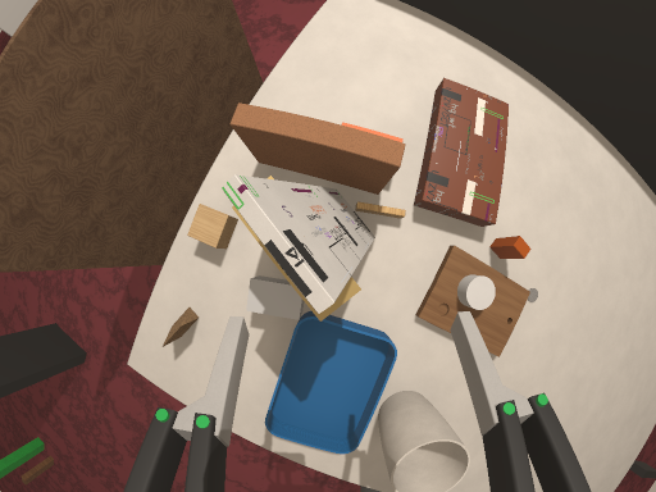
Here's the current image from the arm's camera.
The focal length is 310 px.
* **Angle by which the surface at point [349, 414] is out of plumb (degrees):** 90°
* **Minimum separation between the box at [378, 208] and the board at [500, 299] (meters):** 0.078 m
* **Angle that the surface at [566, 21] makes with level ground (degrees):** 90°
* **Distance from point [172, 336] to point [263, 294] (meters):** 0.133 m
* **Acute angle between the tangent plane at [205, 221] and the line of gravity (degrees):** 90°
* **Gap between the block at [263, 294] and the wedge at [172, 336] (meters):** 0.087 m
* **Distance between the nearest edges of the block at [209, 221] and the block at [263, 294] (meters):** 0.058 m
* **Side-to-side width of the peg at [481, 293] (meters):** 0.043 m
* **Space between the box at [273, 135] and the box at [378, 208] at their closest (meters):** 0.018 m
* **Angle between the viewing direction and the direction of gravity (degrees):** 2°
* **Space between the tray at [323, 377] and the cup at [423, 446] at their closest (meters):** 0.014 m
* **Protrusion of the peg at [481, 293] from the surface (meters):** 0.029 m
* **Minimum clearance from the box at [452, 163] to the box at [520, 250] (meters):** 0.028 m
